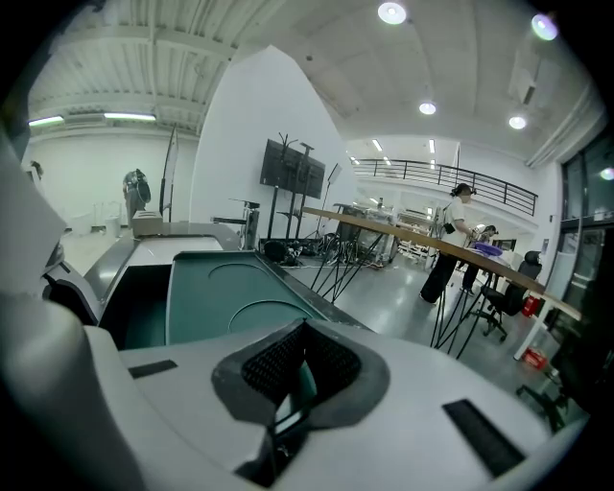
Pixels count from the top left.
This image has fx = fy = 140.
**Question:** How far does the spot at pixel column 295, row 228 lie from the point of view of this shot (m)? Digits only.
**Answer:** 2.604

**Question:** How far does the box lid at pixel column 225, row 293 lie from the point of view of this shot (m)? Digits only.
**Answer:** 0.156

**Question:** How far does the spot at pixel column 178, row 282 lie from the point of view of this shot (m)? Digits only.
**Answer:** 0.144

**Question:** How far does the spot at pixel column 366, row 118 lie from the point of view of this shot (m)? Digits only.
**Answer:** 4.376

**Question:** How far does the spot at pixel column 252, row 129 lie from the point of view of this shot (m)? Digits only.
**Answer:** 1.593

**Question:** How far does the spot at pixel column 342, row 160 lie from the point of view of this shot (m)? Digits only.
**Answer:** 3.053

